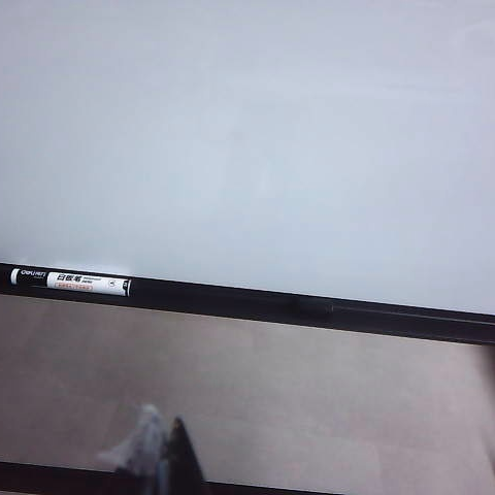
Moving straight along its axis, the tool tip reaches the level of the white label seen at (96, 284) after 29.8 centimetres.
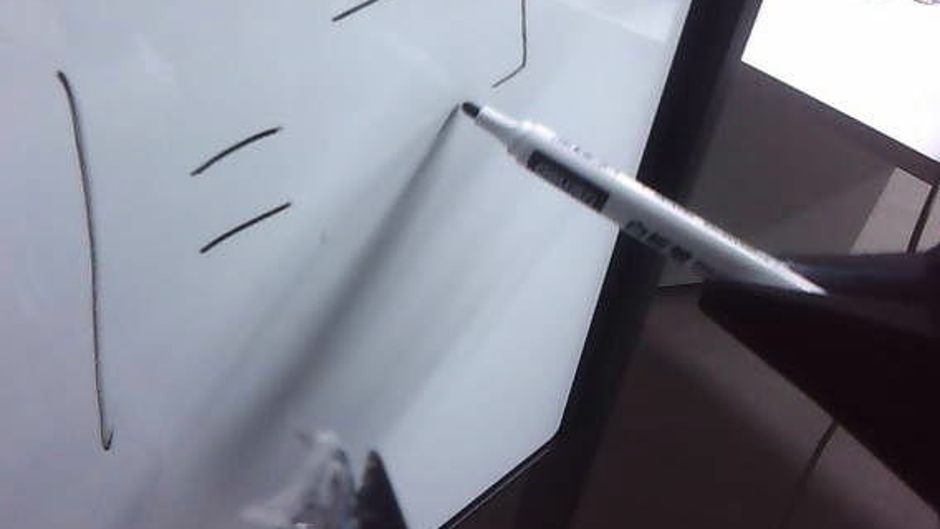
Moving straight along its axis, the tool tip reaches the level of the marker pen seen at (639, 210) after 13.5 centimetres.
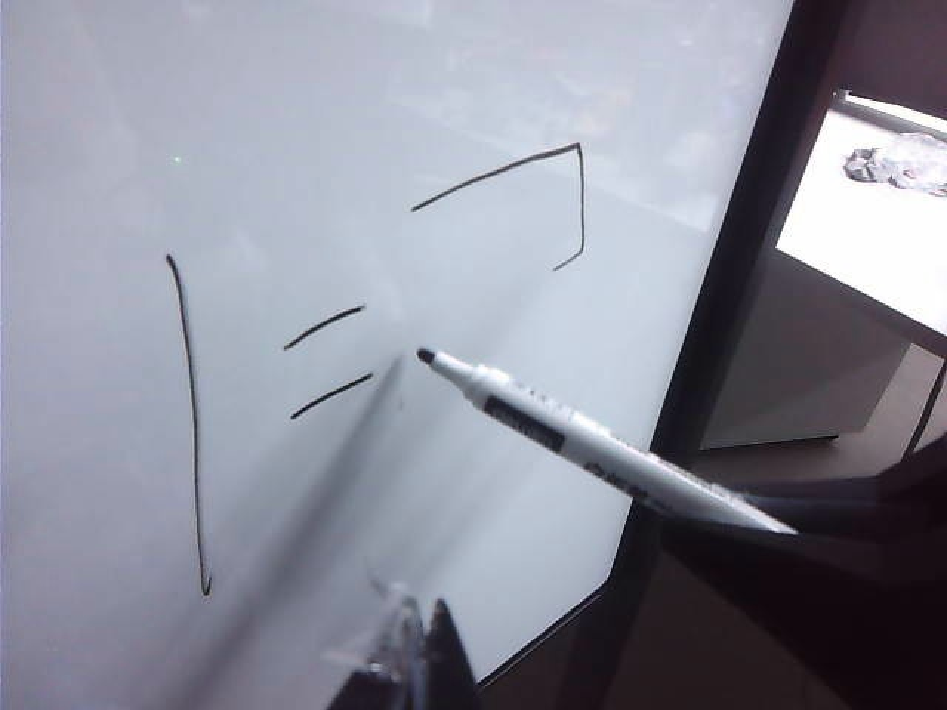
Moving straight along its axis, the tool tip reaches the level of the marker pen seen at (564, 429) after 10.8 centimetres.
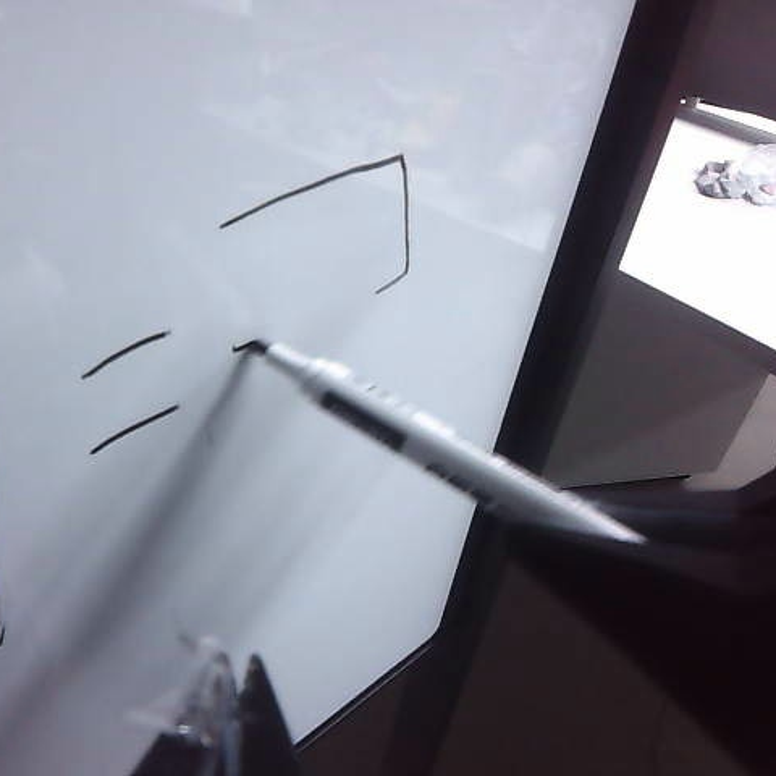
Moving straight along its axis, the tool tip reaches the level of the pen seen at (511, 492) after 10.5 centimetres.
